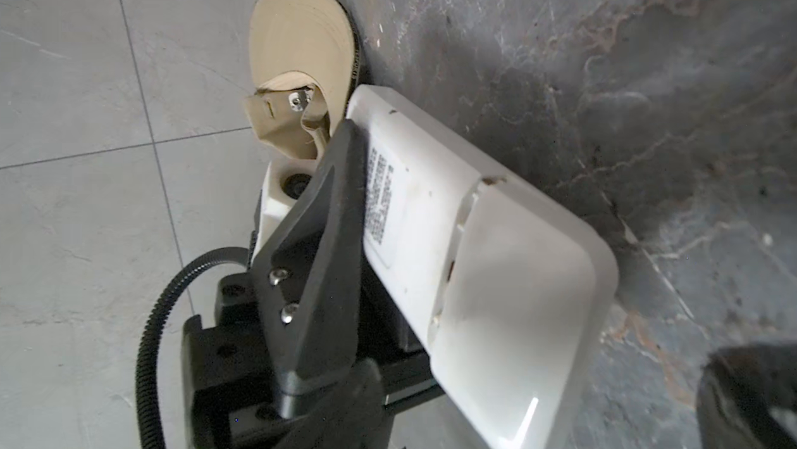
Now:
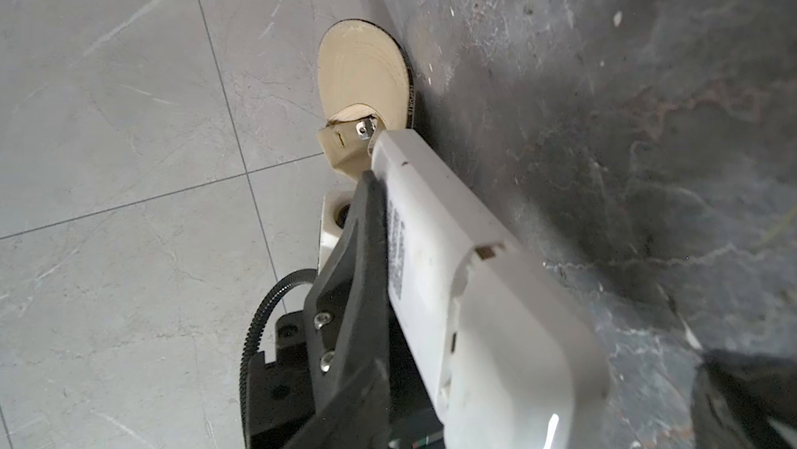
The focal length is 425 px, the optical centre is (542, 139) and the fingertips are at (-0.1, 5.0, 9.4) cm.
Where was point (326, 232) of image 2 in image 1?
[271, 198]
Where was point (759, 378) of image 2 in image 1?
[686, 251]
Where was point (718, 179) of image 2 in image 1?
[660, 75]
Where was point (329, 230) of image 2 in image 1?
[275, 197]
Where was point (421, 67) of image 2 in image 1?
[369, 30]
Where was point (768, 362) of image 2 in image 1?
[694, 233]
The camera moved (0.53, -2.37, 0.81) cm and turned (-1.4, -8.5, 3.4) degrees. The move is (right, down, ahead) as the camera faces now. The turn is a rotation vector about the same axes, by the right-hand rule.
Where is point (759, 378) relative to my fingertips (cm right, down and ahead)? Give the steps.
In image 1: (686, 251)
Lens distortion: small
With the camera's turn undone = (686, 251) rotated by (1.4, 8.5, -3.4) degrees = (766, 236)
Disparity in y = 236 - 378 = -142 px
Pixels from centre = 236 - 139 = 97 px
Depth = (focal length · move down - pixels from centre · move ahead) / disparity = (425 · (-2.37) - 97 · 0.81) / (-142) = (-1007.25 - 78.57) / (-142) = -1085.82 / (-142) = 7.6 cm
Right of the camera ≈ 3.9 cm
Down from the camera ≈ 4.1 cm
From the fingertips = (right, down, depth) - fingertips = (3.9, 4.1, 7.6) - (-0.1, 5.0, 9.4) = (4.0, -0.9, -1.8) cm
Would the fingertips close on that exact spot? maybe
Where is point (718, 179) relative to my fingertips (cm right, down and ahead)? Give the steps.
In image 1: (660, 75)
Lens distortion: small
With the camera's turn undone = (660, 75) rotated by (1.4, 8.5, -3.4) degrees = (727, 51)
Disparity in y = 51 - 179 = -128 px
Pixels from centre = 51 - 139 = -88 px
Depth = (focal length · move down - pixels from centre · move ahead) / disparity = (425 · (-2.37) - (-88) · 0.81) / (-128) = (-1007.25 - (-71.28)) / (-128) = -935.97 / (-128) = 7.3 cm
Right of the camera = (x - centre x) · depth / focal length = (718 - 542) · 7.3 / 425 = 3.0 cm
Down from the camera = (y - centre y) · depth / focal length = (179 - 139) · 7.3 / 425 = 0.7 cm
From the fingertips = (right, down, depth) - fingertips = (3.0, 0.7, 7.3) - (-0.1, 5.0, 9.4) = (3.1, -4.3, -2.1) cm
Would the fingertips close on that exact spot? no
